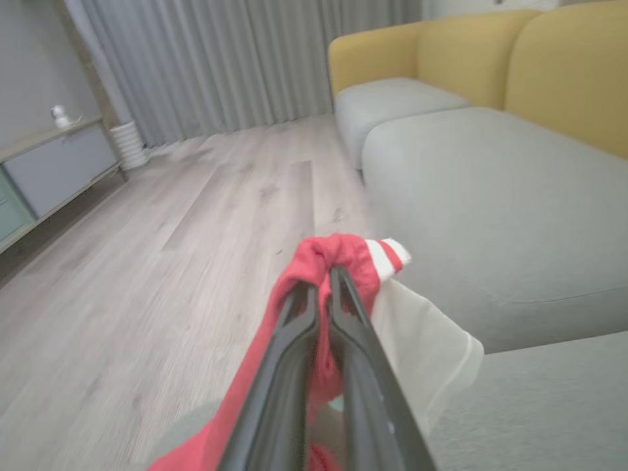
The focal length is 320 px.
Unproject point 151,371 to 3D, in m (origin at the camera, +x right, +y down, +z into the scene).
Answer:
(-0.475, 0.397, 0.914)

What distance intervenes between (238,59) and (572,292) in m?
3.453

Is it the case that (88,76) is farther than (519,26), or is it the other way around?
(88,76)

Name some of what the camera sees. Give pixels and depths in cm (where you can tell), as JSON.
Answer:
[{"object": "wood floor", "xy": [131, 261], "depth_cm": 147.9}, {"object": "red garment", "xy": [312, 255]}, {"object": "grey sofa seat", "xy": [557, 215], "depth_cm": 57.2}, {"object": "low cabinet", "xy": [0, 183], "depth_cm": 154.9}]

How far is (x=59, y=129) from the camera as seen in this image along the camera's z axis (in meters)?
2.139

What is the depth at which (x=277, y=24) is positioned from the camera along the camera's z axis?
302.5cm

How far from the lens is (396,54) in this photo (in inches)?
91.57

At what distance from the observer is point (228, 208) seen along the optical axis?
1.790 meters

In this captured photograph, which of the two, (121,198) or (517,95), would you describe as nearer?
(517,95)

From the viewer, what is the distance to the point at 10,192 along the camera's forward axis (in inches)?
62.83

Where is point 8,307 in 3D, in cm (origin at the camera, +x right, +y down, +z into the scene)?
(-132.2, 31.2, 133.9)

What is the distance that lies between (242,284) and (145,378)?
0.423 meters

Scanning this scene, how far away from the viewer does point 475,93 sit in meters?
1.508

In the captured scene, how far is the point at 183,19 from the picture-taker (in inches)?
118.24

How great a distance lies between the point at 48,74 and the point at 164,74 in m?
1.094

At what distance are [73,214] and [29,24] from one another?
1.395 m

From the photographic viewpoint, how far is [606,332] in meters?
0.446

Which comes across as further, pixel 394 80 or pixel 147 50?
pixel 147 50
